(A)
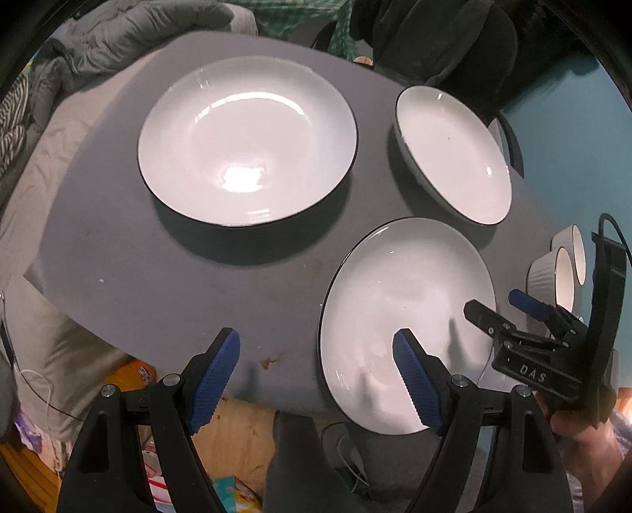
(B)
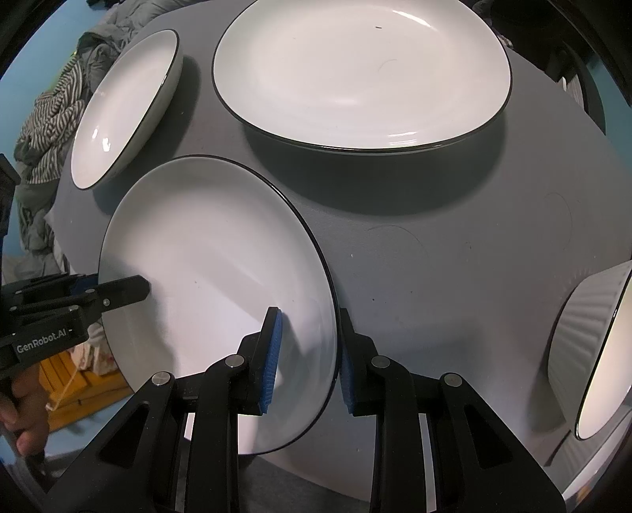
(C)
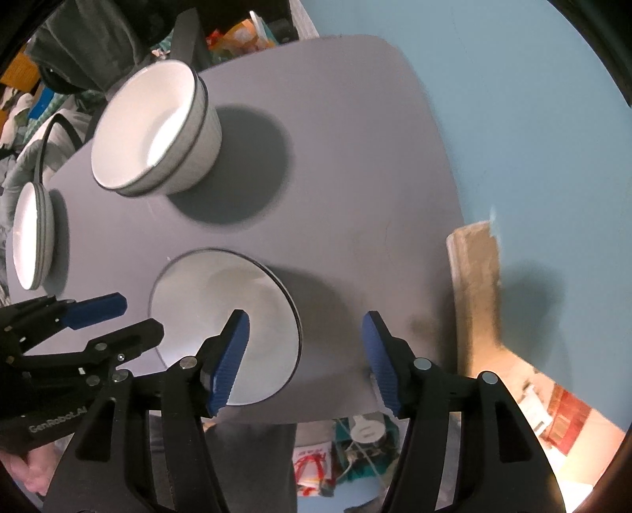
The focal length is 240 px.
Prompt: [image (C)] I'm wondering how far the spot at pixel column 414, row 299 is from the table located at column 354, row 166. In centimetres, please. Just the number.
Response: 11.9

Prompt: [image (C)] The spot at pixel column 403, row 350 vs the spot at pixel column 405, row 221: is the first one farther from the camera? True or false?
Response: False.

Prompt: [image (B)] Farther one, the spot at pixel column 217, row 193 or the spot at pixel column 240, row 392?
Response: spot at pixel column 217, row 193

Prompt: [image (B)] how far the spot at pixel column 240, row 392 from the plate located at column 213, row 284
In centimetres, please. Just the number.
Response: 7.8

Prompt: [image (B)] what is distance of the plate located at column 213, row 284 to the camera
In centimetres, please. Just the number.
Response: 13.0

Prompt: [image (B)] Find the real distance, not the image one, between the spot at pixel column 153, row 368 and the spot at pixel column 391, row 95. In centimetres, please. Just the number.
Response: 22.7

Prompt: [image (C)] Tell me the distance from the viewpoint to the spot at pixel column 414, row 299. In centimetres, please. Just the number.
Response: 18.5

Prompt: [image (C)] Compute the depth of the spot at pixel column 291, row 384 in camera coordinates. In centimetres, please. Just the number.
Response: 19.8

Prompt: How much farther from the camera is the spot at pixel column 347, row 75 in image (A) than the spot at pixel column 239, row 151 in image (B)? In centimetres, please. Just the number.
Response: 7.8

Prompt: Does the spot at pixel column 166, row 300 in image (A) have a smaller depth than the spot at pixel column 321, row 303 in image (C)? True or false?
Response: True.

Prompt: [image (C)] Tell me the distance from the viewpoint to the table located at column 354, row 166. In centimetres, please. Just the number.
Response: 18.5

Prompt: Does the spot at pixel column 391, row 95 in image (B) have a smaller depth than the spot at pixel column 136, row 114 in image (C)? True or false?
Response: True.

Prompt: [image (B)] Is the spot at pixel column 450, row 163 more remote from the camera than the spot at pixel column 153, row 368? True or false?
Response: False.

